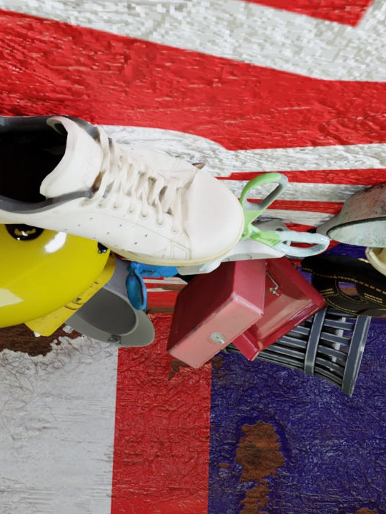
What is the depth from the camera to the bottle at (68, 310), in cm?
91.6
